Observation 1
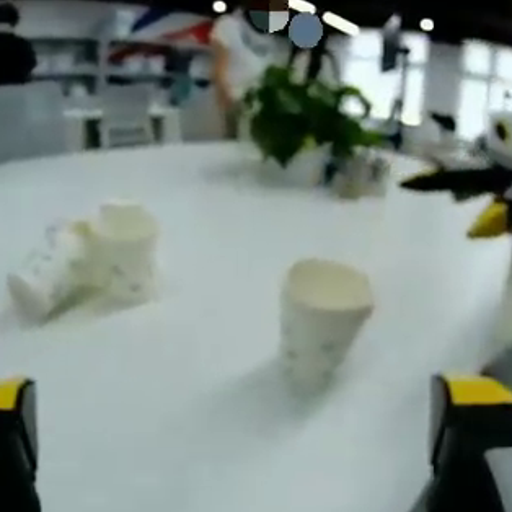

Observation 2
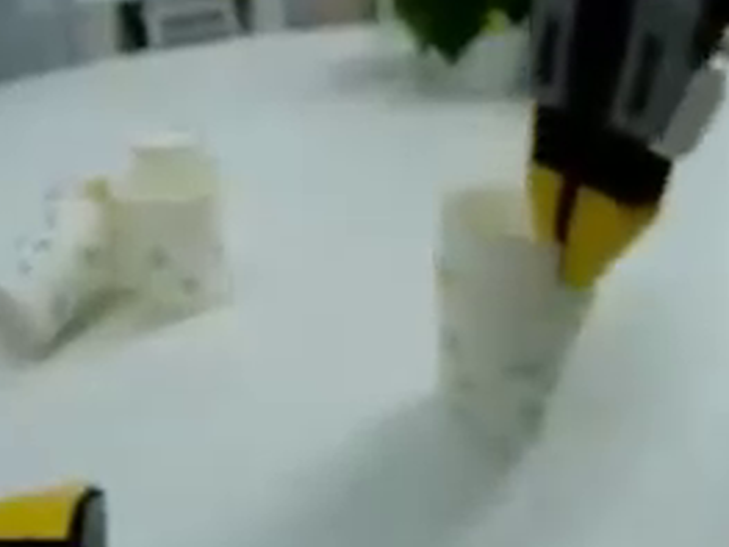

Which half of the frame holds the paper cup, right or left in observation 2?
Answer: right
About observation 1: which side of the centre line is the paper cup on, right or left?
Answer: left
